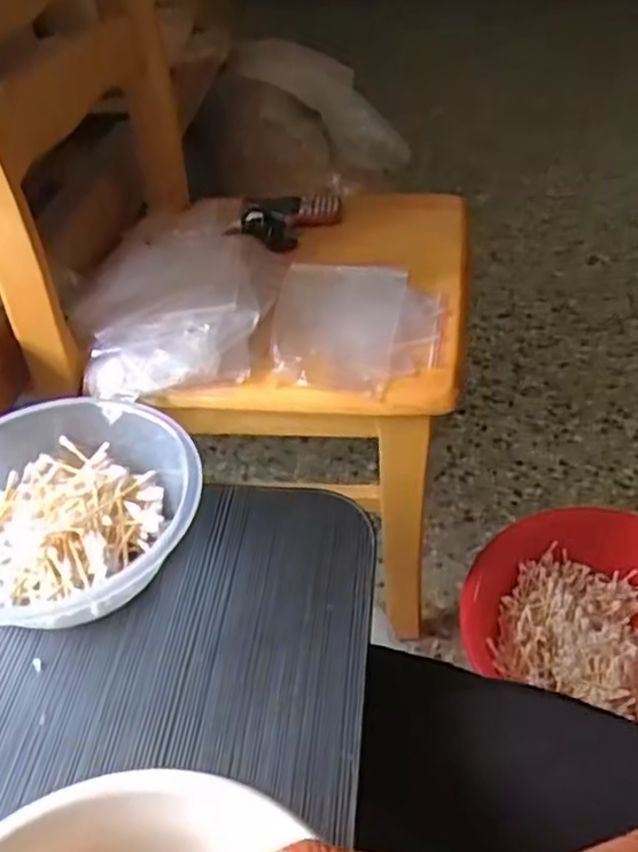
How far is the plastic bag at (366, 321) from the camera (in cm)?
76.4
